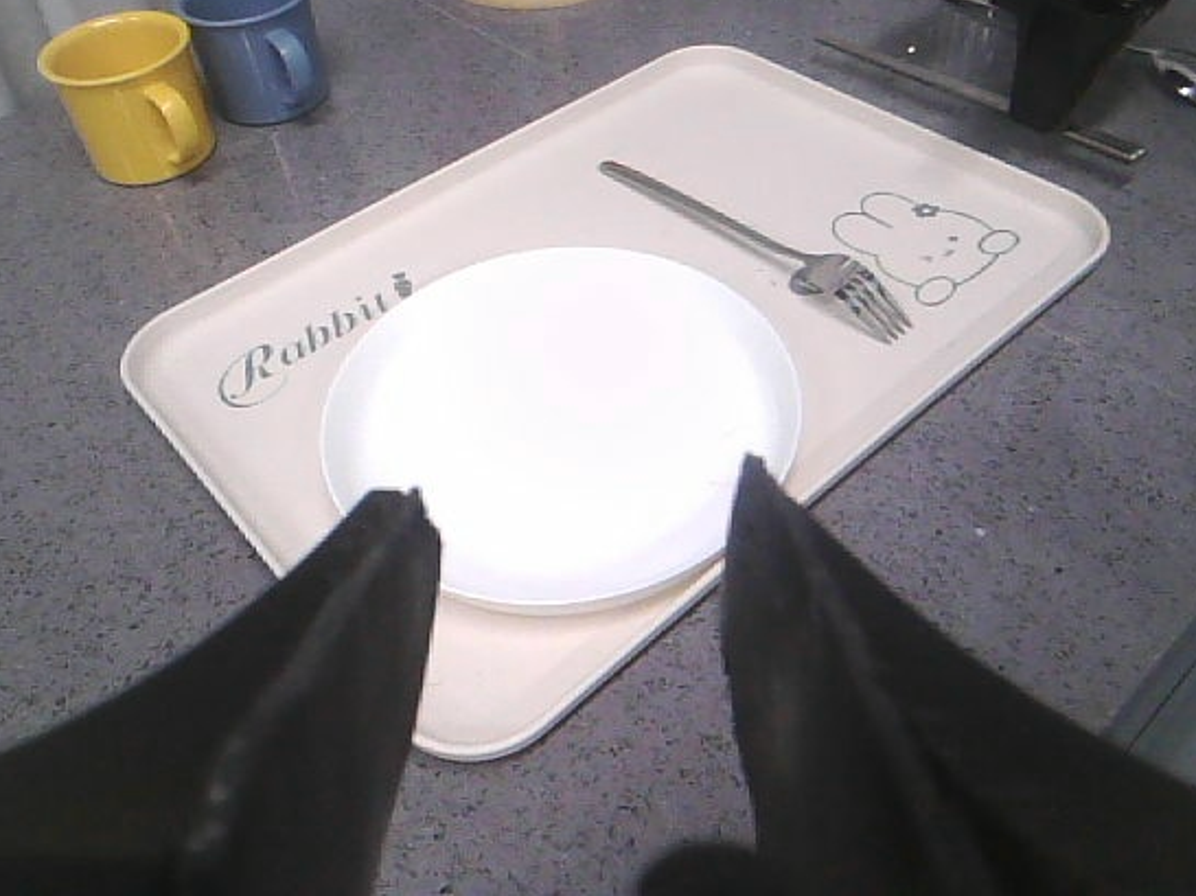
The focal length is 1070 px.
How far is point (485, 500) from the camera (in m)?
0.398
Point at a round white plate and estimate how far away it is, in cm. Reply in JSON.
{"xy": [570, 401], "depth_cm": 43.1}
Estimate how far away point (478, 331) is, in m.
0.460
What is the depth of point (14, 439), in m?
0.448
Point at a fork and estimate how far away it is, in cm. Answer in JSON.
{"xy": [837, 277], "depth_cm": 47.7}
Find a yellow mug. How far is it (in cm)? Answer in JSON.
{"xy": [123, 73], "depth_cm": 58.4}
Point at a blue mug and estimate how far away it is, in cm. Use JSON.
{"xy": [250, 18], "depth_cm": 57.0}
